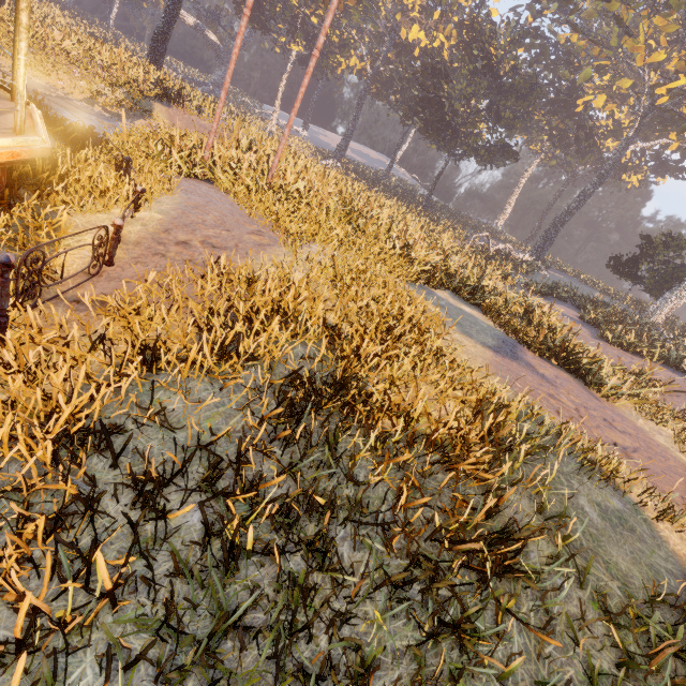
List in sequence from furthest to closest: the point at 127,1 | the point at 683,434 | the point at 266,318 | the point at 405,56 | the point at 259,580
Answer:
the point at 127,1 → the point at 405,56 → the point at 683,434 → the point at 266,318 → the point at 259,580

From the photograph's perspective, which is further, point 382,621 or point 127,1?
point 127,1

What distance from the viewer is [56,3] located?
48.7m

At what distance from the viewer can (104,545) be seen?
243 cm

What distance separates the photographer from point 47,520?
238 centimetres

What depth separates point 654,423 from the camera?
30.6 ft

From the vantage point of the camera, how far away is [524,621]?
2609 millimetres

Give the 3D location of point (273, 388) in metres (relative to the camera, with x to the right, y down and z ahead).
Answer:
(-0.79, 0.52, 3.90)

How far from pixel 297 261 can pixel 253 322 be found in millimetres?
2647

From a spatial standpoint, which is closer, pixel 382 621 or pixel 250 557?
pixel 382 621

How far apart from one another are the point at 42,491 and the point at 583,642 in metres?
4.17

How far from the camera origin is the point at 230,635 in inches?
84.7

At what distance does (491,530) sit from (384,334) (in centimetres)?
274

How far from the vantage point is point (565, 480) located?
425cm

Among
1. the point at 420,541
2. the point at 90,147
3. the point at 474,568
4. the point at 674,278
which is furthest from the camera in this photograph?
the point at 674,278

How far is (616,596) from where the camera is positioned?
3016mm

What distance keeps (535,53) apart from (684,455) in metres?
52.2

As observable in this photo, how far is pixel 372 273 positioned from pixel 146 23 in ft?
282

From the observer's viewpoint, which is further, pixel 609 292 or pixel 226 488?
pixel 609 292

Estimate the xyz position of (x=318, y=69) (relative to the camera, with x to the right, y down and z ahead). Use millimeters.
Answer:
(-3801, -43166, 54062)

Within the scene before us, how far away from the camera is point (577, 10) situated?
91.9ft

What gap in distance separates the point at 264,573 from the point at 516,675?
1.84 metres

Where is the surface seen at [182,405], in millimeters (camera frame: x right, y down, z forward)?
(-1632, 639, 3494)
